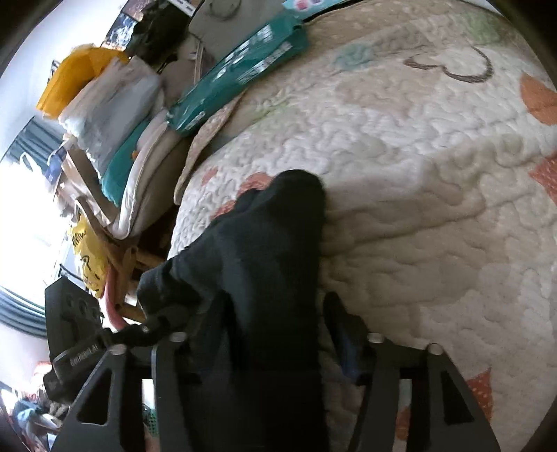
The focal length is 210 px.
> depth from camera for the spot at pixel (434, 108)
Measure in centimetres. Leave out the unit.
12
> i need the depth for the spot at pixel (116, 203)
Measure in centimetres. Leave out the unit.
51
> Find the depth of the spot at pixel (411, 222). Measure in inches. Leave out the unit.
4
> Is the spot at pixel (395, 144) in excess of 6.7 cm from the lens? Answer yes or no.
yes
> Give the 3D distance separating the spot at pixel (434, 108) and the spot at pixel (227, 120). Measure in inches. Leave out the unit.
13
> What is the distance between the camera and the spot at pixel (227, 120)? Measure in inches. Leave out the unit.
13
